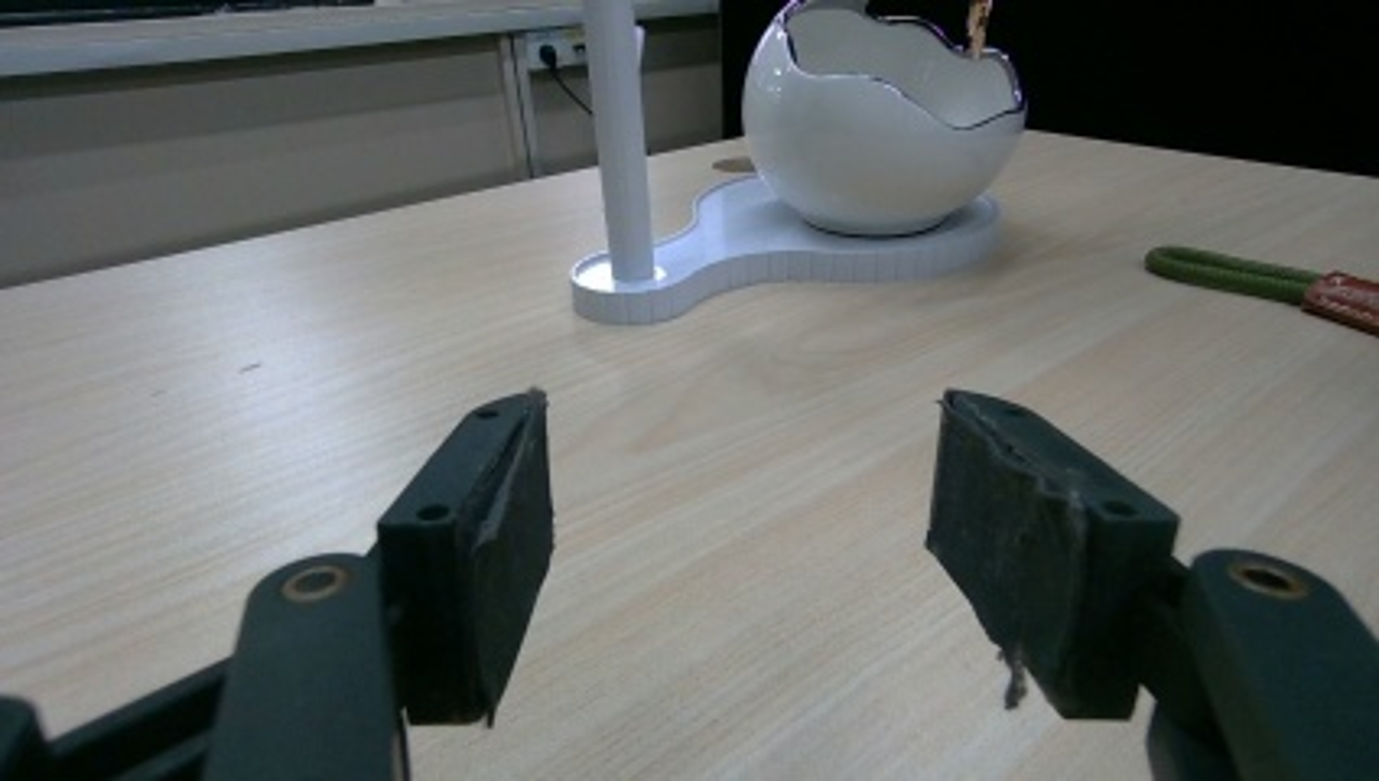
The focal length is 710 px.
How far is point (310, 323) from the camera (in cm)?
32.2
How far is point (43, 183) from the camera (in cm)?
113.7
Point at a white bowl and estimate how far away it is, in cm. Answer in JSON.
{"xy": [883, 118], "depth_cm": 29.4}
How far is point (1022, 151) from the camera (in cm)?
54.9
